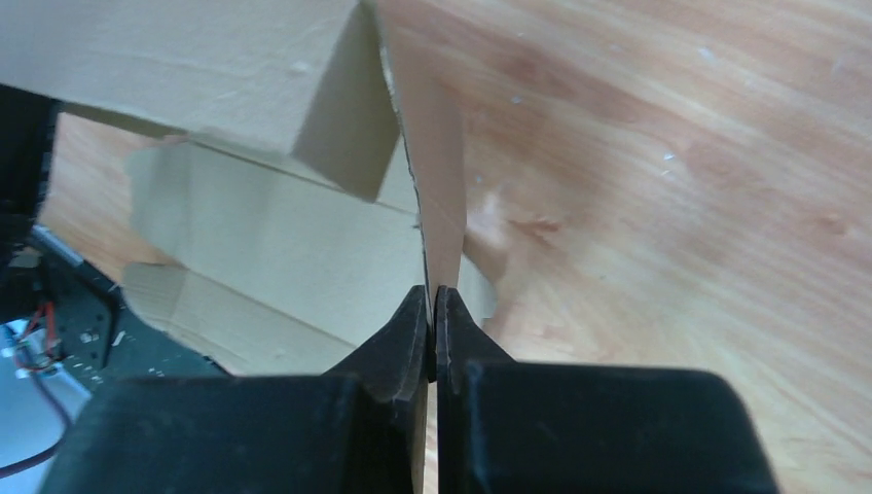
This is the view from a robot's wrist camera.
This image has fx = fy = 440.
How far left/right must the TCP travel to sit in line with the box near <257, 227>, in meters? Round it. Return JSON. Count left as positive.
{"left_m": 0.10}
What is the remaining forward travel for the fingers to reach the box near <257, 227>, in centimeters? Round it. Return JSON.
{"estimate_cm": 10}
